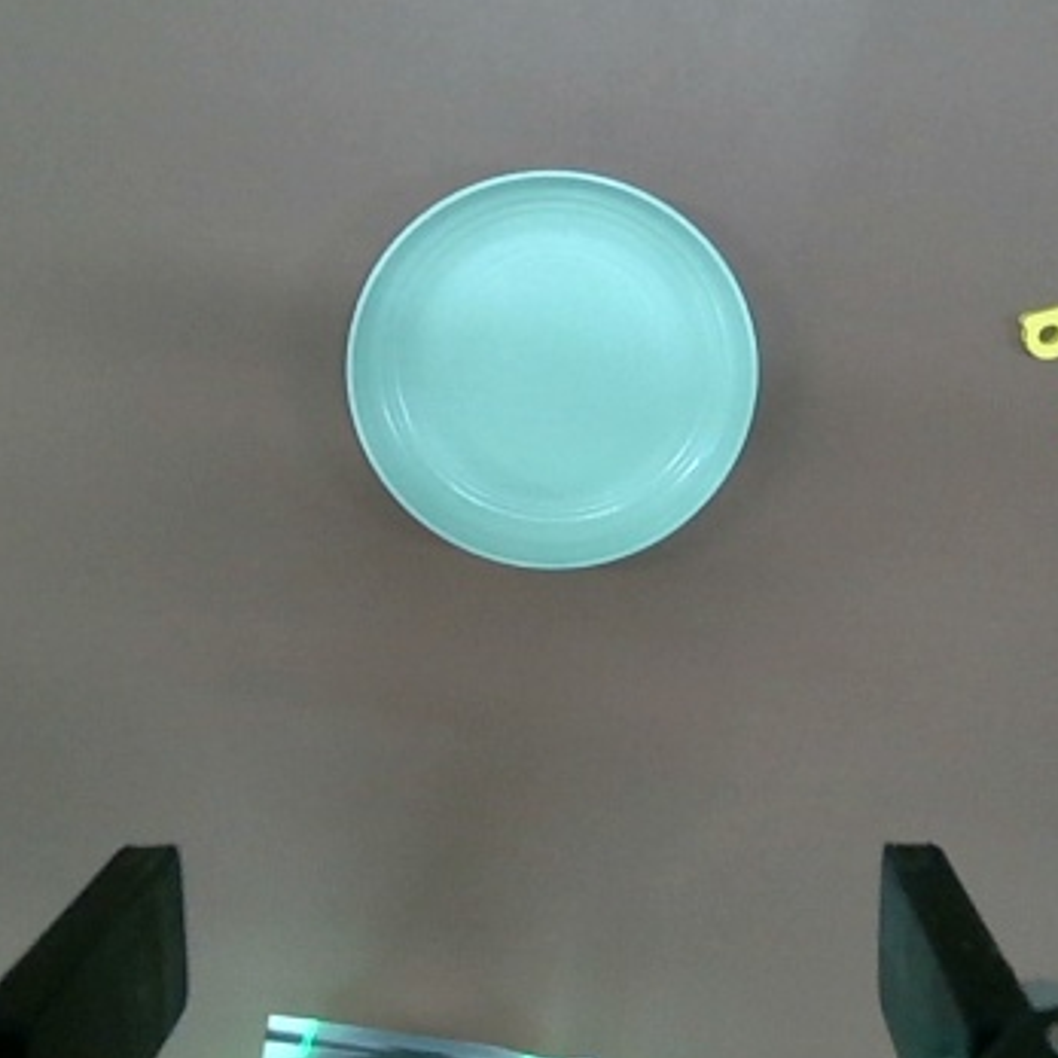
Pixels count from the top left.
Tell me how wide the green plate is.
Roughly 0.201m.

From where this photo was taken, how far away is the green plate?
I'd estimate 0.592m.

